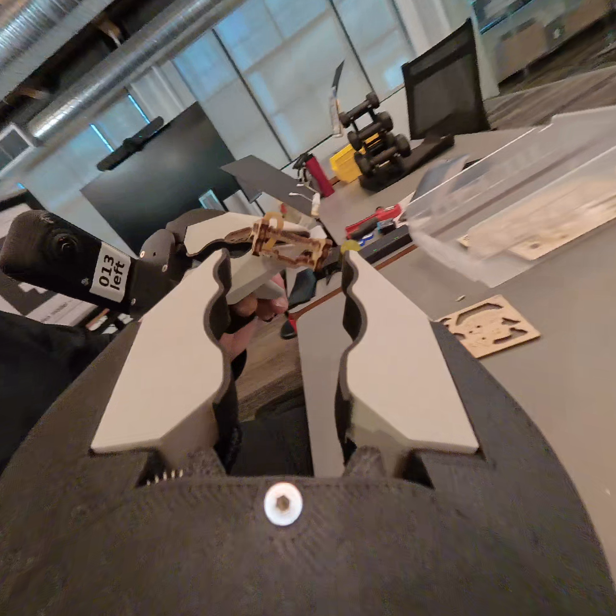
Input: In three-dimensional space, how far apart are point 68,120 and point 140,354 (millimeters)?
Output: They're about 5233 millimeters apart.
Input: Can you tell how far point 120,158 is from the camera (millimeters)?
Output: Estimated at 3235 millimeters.
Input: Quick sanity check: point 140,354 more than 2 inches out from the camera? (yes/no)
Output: yes
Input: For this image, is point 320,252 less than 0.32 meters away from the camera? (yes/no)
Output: yes
